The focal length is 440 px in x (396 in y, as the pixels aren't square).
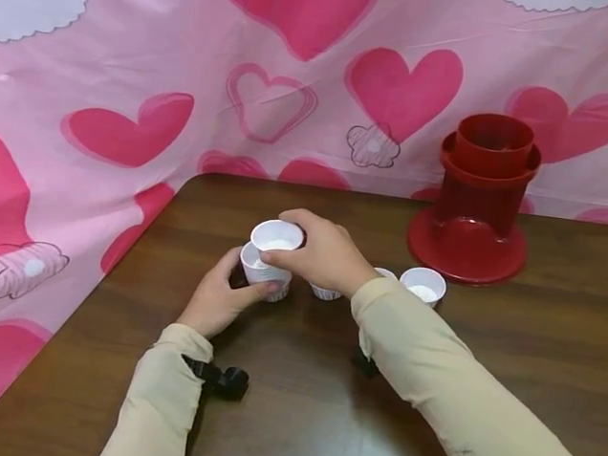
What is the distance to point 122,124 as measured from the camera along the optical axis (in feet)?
1.862

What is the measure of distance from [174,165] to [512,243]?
1.730 feet

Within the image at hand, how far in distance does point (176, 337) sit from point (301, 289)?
183 millimetres

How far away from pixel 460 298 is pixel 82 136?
523mm

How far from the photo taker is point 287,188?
791 mm

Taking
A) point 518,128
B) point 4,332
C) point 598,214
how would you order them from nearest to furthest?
point 518,128 → point 4,332 → point 598,214

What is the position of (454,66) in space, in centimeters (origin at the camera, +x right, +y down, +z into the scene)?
(18.6, -22.3, 51.8)

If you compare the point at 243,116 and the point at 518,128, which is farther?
the point at 243,116

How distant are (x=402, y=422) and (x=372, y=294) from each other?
16.6cm

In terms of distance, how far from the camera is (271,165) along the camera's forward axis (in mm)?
751

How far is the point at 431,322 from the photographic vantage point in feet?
1.239

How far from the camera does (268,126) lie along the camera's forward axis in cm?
67.9

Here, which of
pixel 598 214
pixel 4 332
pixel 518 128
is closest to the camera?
pixel 518 128

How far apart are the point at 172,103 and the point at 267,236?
0.236 meters

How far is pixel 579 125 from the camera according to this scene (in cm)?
51.6

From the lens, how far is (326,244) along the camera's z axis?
450mm

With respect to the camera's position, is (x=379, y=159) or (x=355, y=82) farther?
(x=379, y=159)

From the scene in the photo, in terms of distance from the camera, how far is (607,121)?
503mm

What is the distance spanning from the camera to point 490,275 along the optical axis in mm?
597

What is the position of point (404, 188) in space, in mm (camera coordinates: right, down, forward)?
(163, -70, 704)

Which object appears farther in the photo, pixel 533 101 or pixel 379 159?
pixel 379 159

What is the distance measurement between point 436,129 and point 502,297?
10.38 inches

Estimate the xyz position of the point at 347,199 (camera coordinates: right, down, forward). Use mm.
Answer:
(72, -52, 730)
